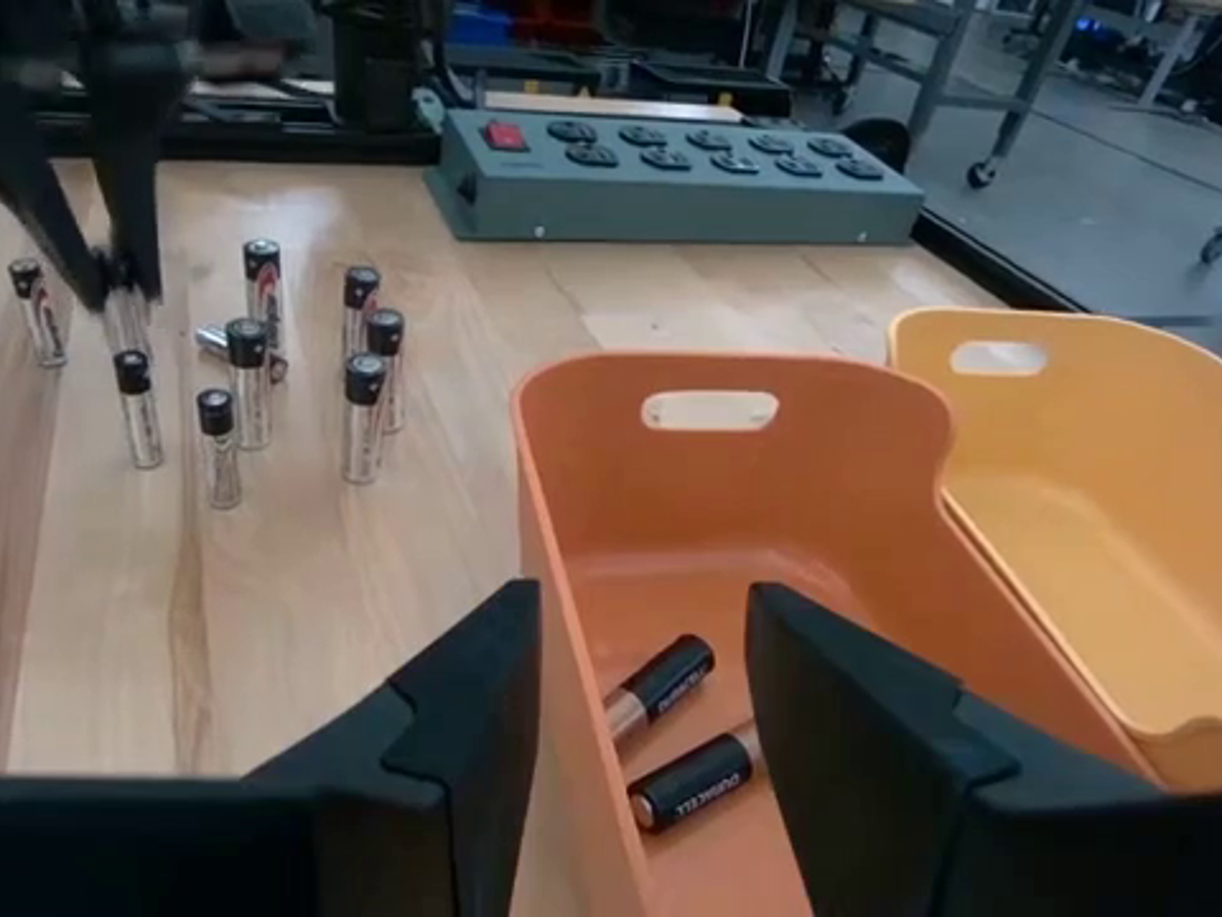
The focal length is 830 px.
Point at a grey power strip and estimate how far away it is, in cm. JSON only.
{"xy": [546, 177], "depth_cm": 46.8}
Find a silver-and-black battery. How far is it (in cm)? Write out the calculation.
Pixel: (31, 291)
Opposite edges: (21, 258), (54, 365)
Size in pixels = sqrt((54 - 21)**2 + (365 - 258)**2) = 112 px
Real size ~ 4.5 cm
Distance from the camera = focal length * real size / size in pixels = 830 * 4.5 / 112 = 33.3 cm
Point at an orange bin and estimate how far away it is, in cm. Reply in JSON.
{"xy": [681, 508], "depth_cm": 28.0}
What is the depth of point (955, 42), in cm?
302.2
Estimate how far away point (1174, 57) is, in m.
4.76
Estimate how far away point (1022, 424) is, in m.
0.35
